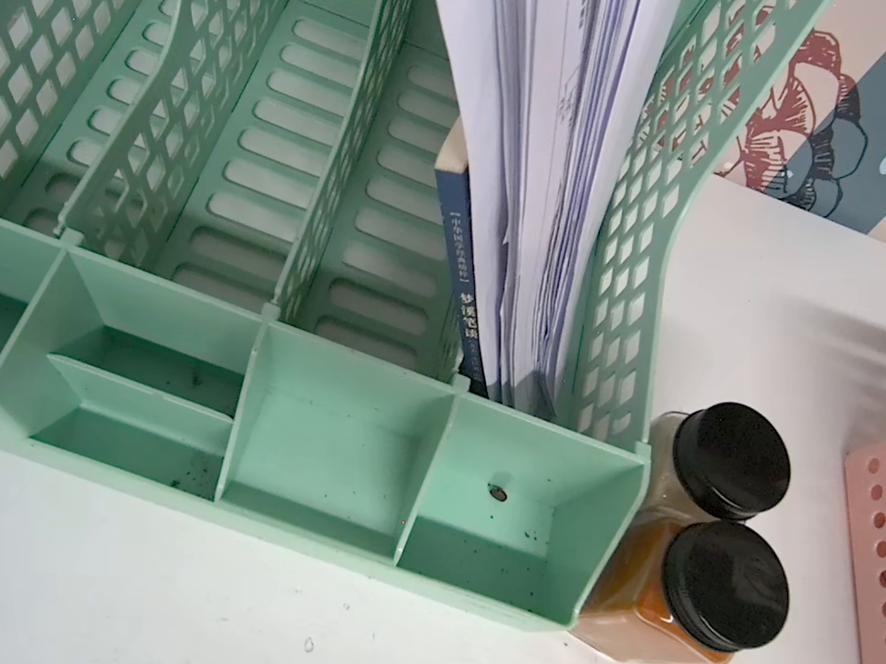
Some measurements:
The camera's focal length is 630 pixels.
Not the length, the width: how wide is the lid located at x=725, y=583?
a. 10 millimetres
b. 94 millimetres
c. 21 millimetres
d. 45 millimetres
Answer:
d
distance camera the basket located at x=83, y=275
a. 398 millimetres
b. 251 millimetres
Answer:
b
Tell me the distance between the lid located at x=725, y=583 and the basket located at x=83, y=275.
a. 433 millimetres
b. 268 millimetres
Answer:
b
